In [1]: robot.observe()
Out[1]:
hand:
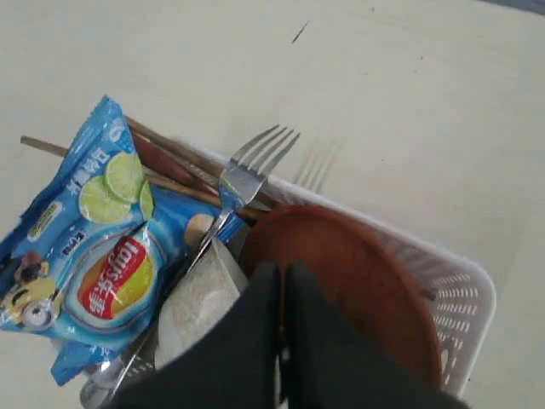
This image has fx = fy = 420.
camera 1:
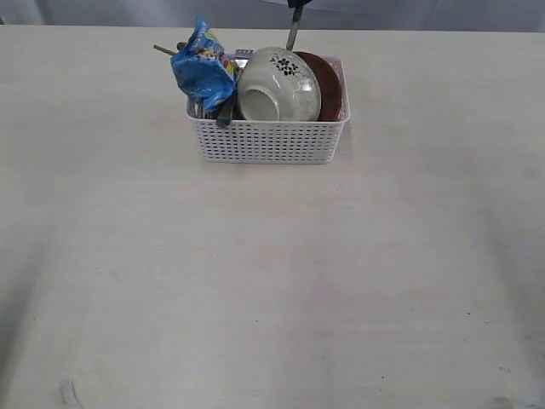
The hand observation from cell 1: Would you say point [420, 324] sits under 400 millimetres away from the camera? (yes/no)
Yes
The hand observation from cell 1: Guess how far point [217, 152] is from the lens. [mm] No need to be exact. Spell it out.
Three hundred fifty-one millimetres
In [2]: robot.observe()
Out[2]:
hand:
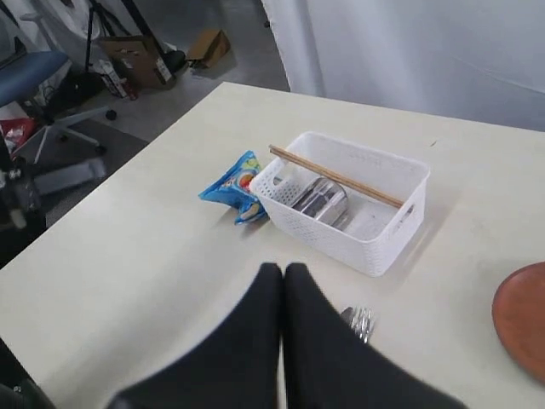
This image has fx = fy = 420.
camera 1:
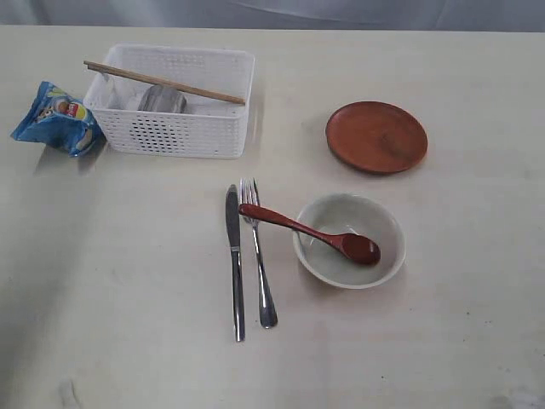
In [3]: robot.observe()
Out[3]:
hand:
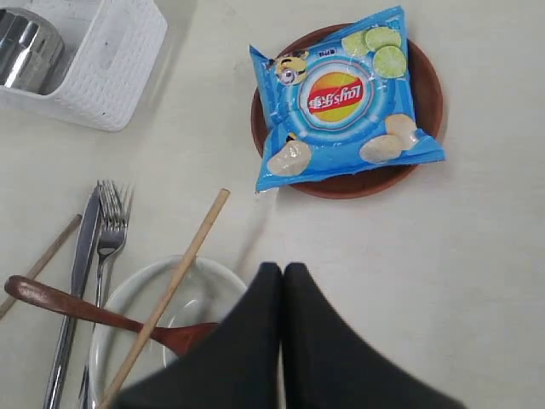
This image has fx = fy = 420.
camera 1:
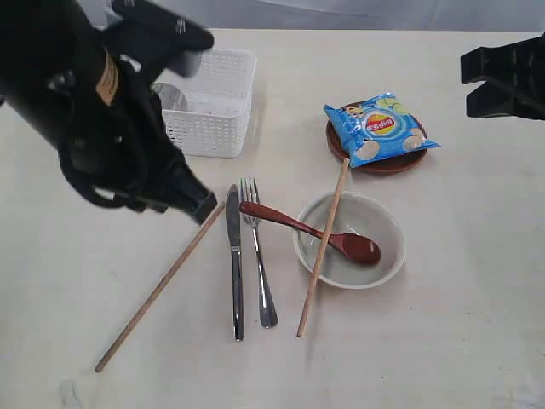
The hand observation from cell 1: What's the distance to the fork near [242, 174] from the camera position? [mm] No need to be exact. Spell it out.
Two hundred fifty-seven millimetres
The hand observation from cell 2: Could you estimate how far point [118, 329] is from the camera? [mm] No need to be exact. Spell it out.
Six hundred ten millimetres
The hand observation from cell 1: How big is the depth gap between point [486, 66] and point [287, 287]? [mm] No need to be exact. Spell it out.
Two hundred eighteen millimetres
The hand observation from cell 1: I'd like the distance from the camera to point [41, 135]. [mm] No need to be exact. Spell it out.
Three hundred ninety-two millimetres
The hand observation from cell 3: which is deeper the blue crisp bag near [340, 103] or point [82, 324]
Point [82, 324]
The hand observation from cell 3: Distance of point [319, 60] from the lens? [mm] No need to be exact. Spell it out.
Three hundred fifteen millimetres
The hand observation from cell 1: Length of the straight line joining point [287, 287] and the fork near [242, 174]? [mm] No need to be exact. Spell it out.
One hundred sixty-two millimetres
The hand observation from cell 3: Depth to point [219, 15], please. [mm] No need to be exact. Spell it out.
Four hundred fourteen millimetres
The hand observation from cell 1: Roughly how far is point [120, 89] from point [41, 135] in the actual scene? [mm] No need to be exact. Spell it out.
Eighty-six millimetres
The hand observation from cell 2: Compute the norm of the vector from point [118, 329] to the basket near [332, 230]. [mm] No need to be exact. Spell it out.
Three hundred forty-six millimetres
